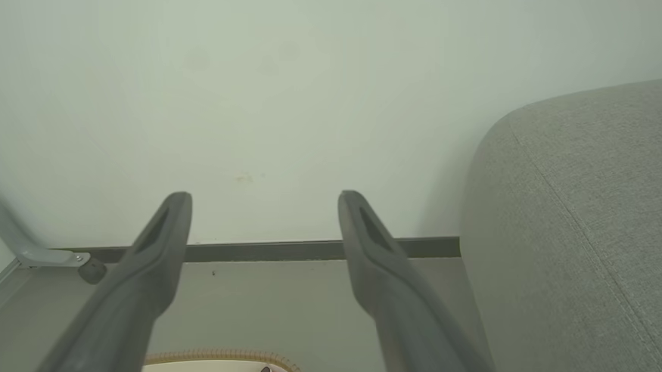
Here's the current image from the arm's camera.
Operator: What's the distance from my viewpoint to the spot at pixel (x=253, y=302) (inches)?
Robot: 26.6 in
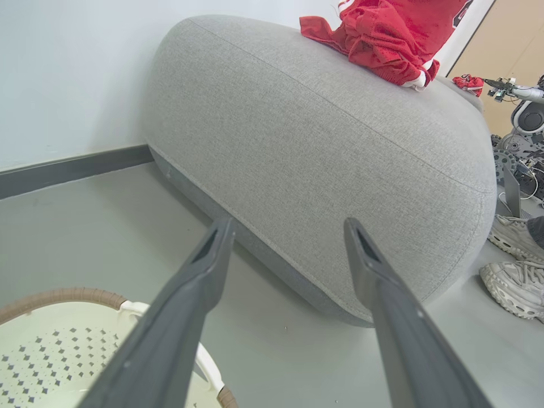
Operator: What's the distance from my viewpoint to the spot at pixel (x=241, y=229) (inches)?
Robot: 16.9 in
